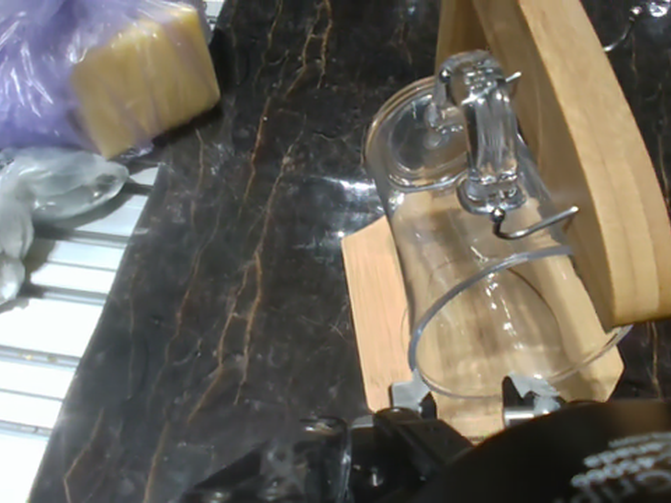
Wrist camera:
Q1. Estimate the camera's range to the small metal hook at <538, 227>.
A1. Roughly 195 mm from the viewpoint.

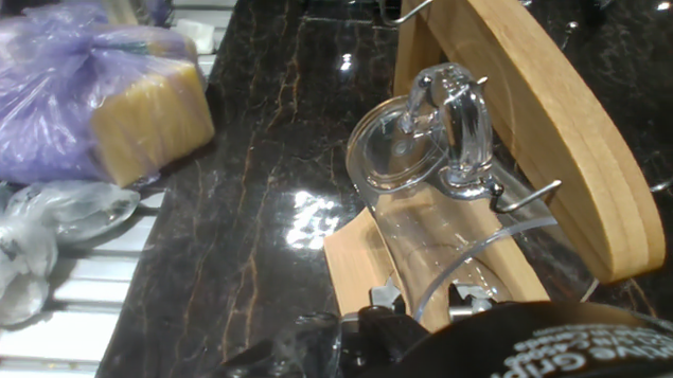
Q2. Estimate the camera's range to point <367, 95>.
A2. Roughly 516 mm from the viewpoint.

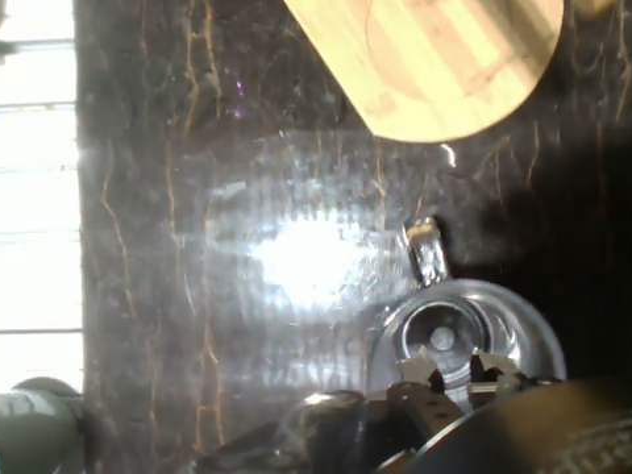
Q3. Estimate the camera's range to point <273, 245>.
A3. Roughly 415 mm from the viewpoint.

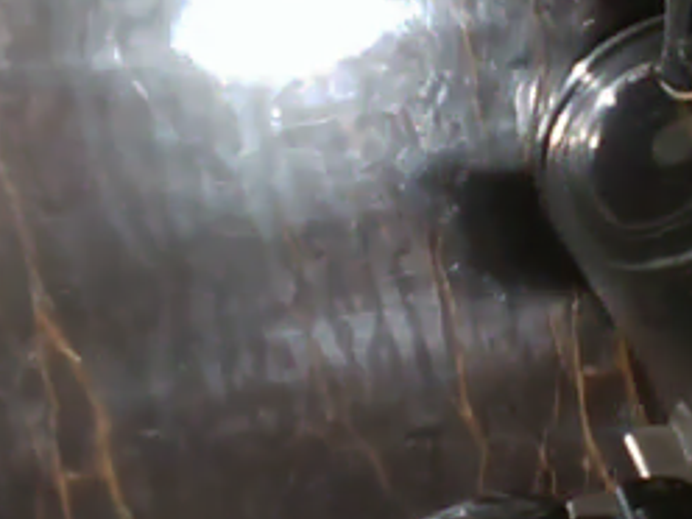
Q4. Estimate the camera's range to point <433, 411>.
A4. Roughly 356 mm from the viewpoint.

